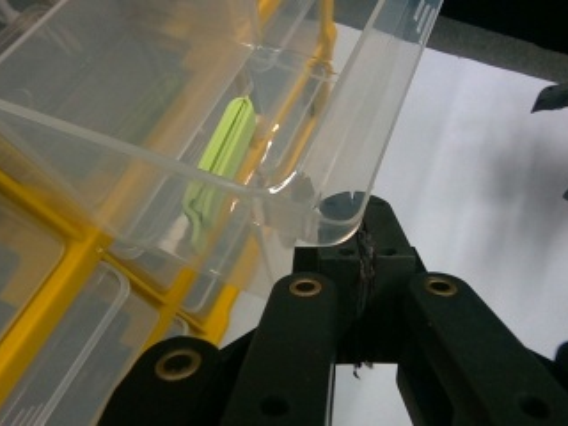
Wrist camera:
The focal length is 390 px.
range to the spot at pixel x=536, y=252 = 35.4 cm
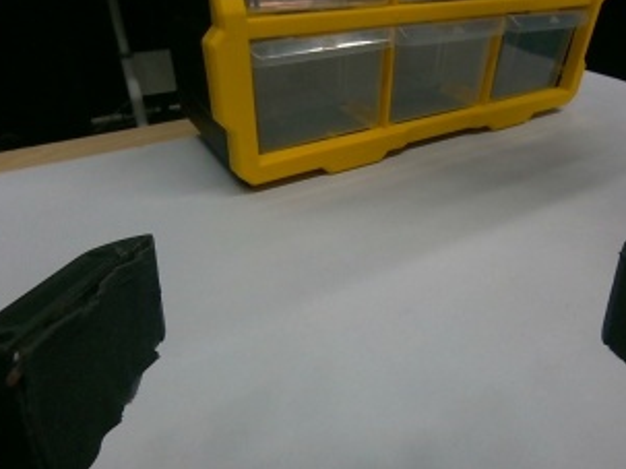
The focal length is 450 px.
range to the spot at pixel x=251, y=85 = 30.0 cm
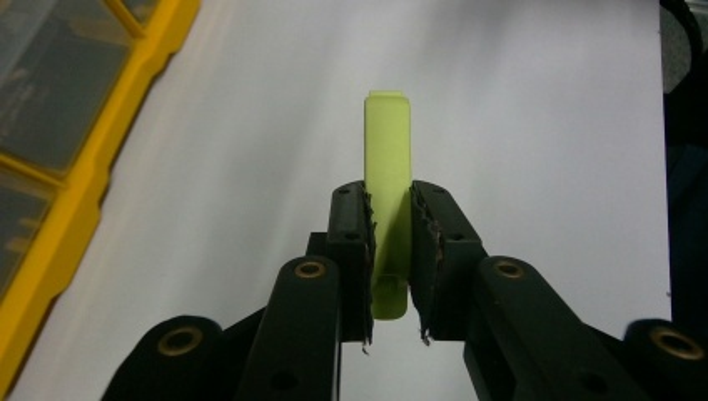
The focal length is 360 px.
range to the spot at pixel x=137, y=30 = 25.8 cm
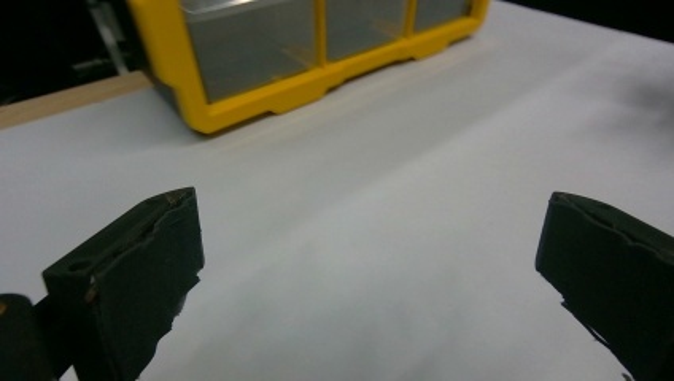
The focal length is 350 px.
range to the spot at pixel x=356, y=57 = 35.2 cm
